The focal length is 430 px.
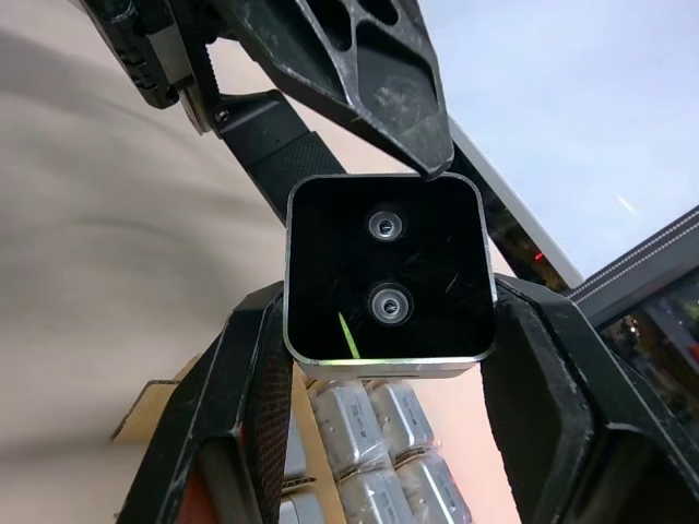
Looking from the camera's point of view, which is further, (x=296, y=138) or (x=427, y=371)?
(x=296, y=138)

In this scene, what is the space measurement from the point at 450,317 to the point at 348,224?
0.03 m

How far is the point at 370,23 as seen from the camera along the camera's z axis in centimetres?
6.9

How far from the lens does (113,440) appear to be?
18.4 centimetres

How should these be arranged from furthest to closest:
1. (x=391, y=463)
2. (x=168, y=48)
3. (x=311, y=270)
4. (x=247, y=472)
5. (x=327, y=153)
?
(x=391, y=463)
(x=327, y=153)
(x=168, y=48)
(x=311, y=270)
(x=247, y=472)

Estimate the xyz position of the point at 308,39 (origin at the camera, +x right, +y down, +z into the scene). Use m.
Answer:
(-0.005, -0.034, 0.067)

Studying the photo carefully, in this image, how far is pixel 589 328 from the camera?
6.9 centimetres

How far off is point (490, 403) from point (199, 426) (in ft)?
0.18

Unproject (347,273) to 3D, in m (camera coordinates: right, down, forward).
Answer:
(0.001, 0.003, 0.090)

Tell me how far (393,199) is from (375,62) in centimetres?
3.1

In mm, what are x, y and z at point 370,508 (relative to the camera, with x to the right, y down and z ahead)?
(12, 115, 197)

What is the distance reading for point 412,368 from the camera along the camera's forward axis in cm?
8.8

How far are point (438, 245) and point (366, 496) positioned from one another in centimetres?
15.7

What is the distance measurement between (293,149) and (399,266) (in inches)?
3.02

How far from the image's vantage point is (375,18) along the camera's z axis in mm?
71

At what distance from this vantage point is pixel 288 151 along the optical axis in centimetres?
15.0

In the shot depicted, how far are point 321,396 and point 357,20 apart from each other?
197 mm

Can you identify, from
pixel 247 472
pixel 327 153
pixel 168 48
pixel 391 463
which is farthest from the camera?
pixel 391 463

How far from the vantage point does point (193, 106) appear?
151 millimetres

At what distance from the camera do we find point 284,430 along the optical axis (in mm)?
81

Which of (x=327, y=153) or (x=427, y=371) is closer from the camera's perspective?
(x=427, y=371)

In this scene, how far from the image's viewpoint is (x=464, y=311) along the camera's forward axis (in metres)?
0.09

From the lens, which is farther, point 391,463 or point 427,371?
point 391,463
